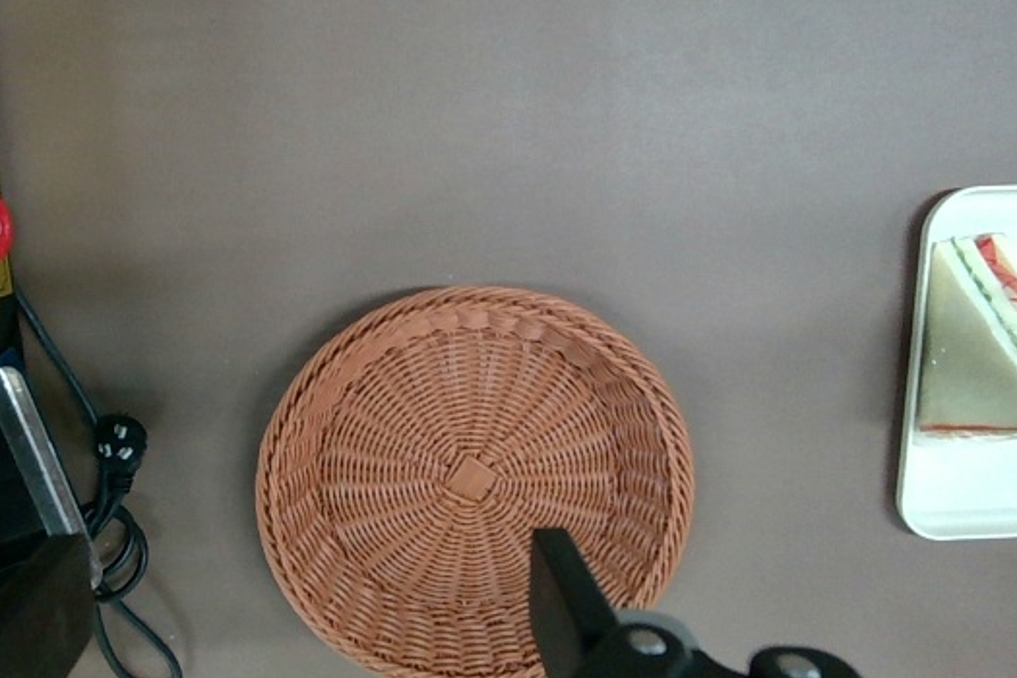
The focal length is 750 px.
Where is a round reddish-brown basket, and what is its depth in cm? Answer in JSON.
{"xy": [469, 417], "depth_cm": 53.1}
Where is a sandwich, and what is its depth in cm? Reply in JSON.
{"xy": [973, 318], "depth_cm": 53.7}
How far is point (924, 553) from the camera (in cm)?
57.7
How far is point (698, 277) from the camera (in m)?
0.535
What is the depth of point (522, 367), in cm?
52.6
